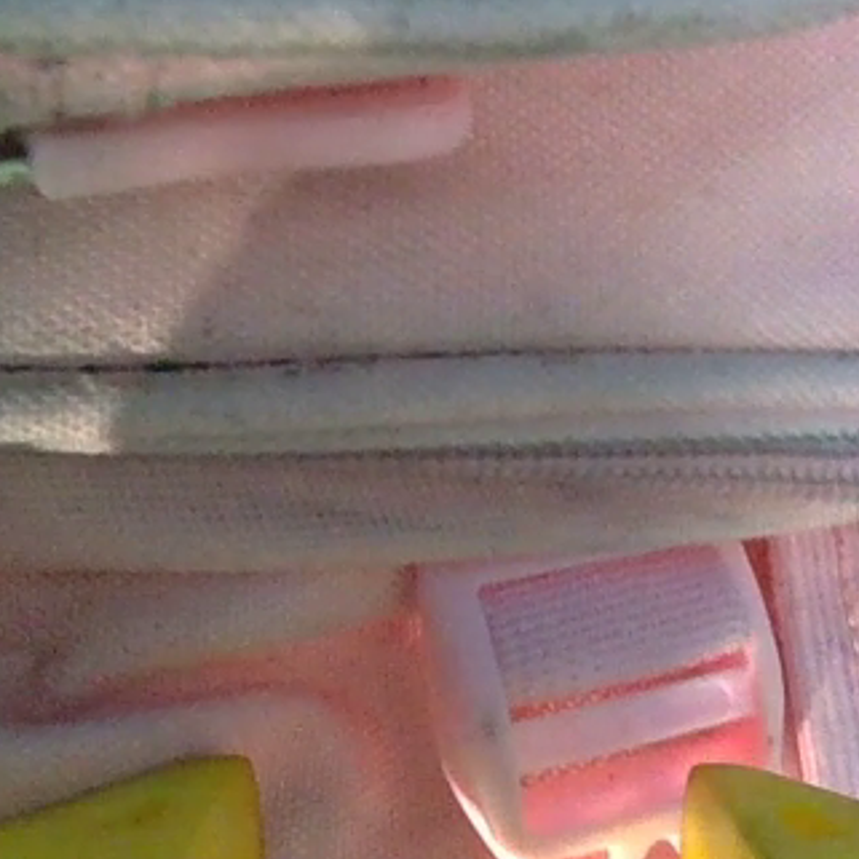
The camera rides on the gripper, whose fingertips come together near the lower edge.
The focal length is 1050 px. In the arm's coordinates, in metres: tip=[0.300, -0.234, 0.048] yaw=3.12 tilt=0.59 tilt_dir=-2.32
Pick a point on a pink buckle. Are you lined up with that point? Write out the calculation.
Pink buckle: at (603, 721)
Going straight down, the gripper lands at: (466, 820)
Offset right in the picture ≈ 0.006 m
Offset up in the picture ≈ 0.012 m
Picture right, in the arm's axes = (cos(yaw), sin(yaw)) = (cos(3.12), sin(3.12)) = (-1.000, 0.022)
Picture up, in the arm's axes = (-sin(yaw), cos(yaw)) = (-0.022, -1.000)
Move = offset right · picture right + offset up · picture up = 0.006 · (-1.000, 0.022) + 0.012 · (-0.022, -1.000) = (-0.006, -0.012) m
Goal = tip + move = (0.300, -0.234) + (-0.006, -0.012) = (0.294, -0.246) m
Distance to move = √((-0.006)² + (-0.012)²) = 0.013 m
Lined up (within 0.02 m)? 0.013 < 0.02, so yes
